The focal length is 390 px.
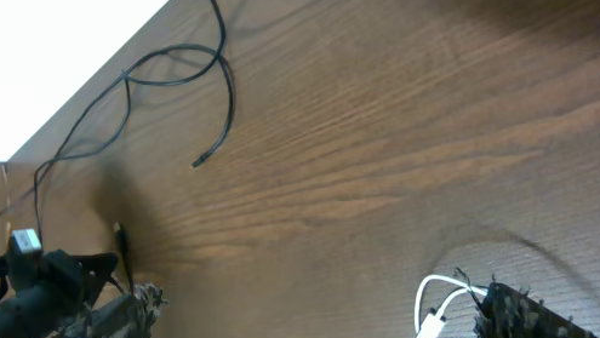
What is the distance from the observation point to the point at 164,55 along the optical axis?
21.01 inches

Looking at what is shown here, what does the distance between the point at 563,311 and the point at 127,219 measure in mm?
527

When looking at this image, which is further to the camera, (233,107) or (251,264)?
(233,107)

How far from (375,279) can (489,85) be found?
179mm

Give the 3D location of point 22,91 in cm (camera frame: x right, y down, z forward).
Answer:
(-46.2, -12.9, 65.7)

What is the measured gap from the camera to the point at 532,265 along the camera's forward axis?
0.267m

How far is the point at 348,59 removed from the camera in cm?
36.4

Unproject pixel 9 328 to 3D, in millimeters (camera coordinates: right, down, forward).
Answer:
(-295, 162, 390)

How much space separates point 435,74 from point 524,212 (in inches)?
4.89

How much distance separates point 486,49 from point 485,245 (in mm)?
146

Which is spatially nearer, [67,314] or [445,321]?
[445,321]

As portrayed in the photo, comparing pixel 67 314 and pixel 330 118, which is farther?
pixel 67 314

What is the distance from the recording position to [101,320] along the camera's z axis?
7.8 cm

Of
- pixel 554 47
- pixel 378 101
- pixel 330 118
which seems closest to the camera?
pixel 554 47

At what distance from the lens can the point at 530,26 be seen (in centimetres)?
27.7

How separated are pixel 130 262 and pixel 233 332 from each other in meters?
0.218

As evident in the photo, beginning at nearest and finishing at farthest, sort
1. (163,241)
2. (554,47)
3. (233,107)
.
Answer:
(554,47) → (233,107) → (163,241)

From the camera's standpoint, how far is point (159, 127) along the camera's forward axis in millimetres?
533

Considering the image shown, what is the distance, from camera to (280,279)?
0.396 m

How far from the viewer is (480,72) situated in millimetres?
296

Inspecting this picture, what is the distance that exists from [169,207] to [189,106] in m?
0.134

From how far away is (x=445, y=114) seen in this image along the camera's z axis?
1.013 feet

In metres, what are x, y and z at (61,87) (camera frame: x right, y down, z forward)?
(-0.405, -0.137, 0.670)
